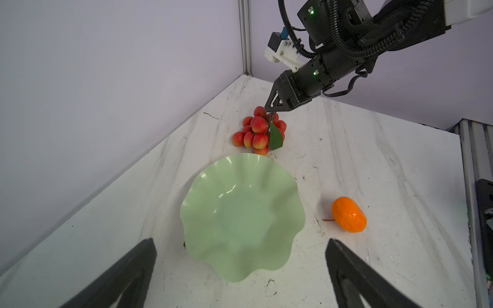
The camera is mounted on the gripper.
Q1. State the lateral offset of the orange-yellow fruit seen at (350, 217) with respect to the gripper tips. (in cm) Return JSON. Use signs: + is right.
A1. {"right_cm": 19.3}

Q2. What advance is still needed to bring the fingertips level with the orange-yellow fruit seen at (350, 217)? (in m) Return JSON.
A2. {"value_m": 0.161}

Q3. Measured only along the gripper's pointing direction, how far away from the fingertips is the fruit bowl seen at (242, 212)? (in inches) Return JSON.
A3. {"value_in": 8.5}

